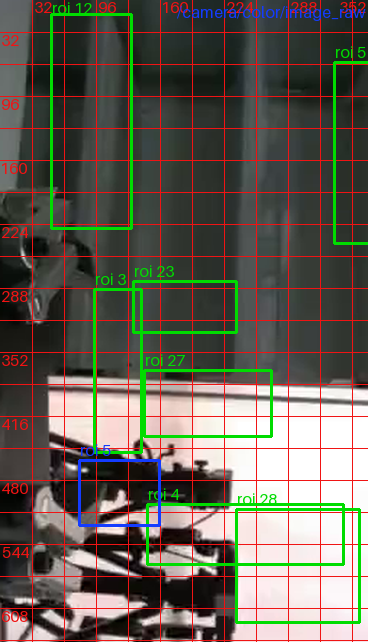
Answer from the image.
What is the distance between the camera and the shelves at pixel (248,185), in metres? 1.10 meters.
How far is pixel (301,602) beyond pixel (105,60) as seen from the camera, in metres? 0.20 meters.
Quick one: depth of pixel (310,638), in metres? 1.40 meters.
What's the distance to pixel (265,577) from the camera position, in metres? 1.45 meters.
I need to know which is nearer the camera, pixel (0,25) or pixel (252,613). Pixel (0,25).
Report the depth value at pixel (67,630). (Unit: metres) 1.19 meters.
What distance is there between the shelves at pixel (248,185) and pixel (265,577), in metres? 1.18 meters.
